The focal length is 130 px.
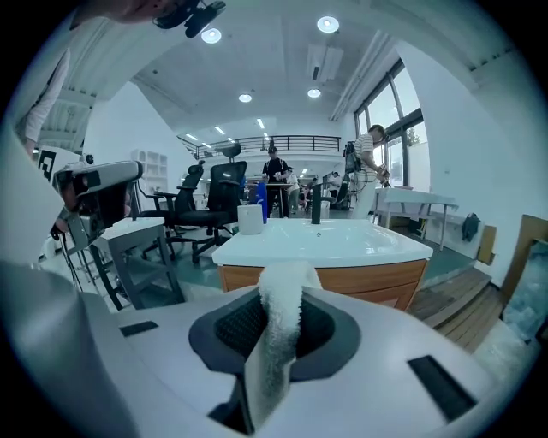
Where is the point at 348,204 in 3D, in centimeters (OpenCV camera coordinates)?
(359.1, -70.3, 589.9)

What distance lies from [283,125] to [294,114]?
0.858 metres

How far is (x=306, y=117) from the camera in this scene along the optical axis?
20.090 ft

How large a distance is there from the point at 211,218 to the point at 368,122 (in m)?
6.514

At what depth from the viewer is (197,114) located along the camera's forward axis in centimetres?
566.6

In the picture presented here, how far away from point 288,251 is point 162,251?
39.79 inches

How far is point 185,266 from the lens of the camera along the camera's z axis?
4.019ft

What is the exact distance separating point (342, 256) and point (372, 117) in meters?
6.324

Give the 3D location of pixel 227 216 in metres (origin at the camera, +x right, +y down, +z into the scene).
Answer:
(-0.494, -0.014, 1.259)

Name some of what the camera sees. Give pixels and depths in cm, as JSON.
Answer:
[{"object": "cabinet", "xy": [368, 278], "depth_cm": 28.7}]

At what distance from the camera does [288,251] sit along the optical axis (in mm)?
342

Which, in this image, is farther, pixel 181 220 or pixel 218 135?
pixel 218 135

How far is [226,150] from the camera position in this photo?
156.7 centimetres

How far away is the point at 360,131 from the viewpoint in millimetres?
4801

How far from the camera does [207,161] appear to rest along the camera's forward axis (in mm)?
6655

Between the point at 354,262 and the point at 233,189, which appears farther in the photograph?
the point at 233,189

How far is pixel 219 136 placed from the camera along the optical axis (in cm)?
690.3

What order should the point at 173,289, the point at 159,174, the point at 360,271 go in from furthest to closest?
1. the point at 159,174
2. the point at 173,289
3. the point at 360,271
